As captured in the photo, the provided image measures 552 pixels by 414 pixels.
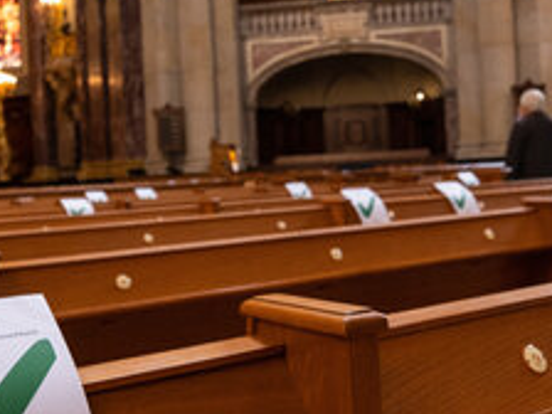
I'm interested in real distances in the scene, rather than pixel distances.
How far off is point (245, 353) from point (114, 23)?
57.2 feet

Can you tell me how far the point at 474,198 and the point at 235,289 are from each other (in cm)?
266

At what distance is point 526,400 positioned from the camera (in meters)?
1.36

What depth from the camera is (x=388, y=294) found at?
337 cm

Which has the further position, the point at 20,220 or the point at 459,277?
the point at 20,220

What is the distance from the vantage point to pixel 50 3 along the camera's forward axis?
1957cm

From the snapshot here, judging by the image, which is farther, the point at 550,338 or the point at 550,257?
the point at 550,257

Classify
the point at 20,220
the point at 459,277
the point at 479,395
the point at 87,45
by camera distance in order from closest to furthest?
the point at 479,395 → the point at 459,277 → the point at 20,220 → the point at 87,45

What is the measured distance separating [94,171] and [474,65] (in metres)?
7.60

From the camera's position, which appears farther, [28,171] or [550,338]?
[28,171]

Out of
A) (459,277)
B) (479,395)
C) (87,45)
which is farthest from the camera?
(87,45)

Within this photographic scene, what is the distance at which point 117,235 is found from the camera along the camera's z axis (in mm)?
3752

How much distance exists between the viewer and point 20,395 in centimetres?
97

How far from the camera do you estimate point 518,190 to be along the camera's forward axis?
563 cm

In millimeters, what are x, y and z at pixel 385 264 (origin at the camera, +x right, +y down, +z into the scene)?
(387, 212, 3322)

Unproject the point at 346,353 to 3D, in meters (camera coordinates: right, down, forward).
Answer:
(0.08, 0.18, 1.09)

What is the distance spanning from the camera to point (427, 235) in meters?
3.52

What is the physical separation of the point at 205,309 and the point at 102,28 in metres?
16.3

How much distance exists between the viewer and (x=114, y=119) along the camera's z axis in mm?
18167

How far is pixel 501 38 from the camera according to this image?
1734cm

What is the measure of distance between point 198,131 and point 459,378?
642 inches

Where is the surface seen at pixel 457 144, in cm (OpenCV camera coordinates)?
(342, -117, 1803)

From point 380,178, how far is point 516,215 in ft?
23.6
